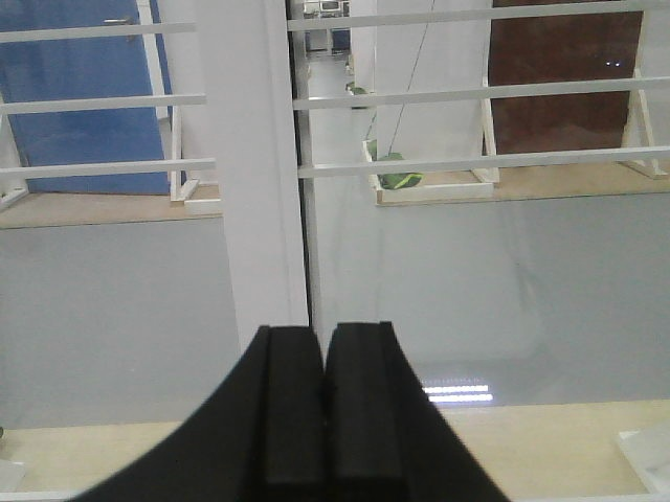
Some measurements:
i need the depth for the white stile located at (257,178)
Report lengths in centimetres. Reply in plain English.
The estimated depth of the white stile located at (257,178) from the camera is 51.1 cm.

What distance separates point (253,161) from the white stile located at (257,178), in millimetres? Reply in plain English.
A string stretched from point (253,161) to the white stile located at (257,178) would measure 17 mm.

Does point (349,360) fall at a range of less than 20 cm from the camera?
yep

